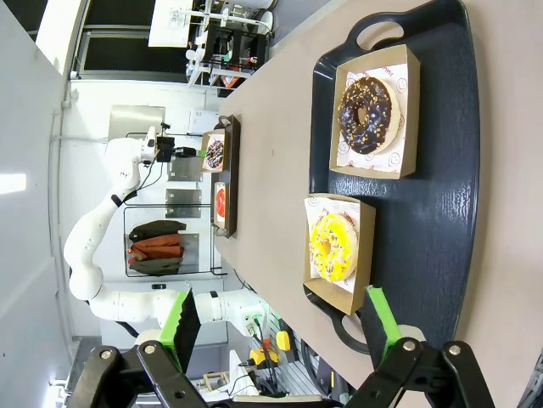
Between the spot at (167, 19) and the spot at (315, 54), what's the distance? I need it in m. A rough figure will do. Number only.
3.0
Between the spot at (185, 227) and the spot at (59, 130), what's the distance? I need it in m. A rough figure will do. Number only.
2.3
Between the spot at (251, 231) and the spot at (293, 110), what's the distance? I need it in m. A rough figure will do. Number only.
0.4
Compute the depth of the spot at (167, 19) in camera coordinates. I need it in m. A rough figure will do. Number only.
2.7
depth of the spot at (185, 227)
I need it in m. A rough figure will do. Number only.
4.2
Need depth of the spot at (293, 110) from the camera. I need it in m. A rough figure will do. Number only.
0.6
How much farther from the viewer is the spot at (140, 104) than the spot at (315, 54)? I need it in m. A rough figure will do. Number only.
3.5
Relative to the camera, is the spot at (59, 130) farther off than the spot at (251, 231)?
Yes
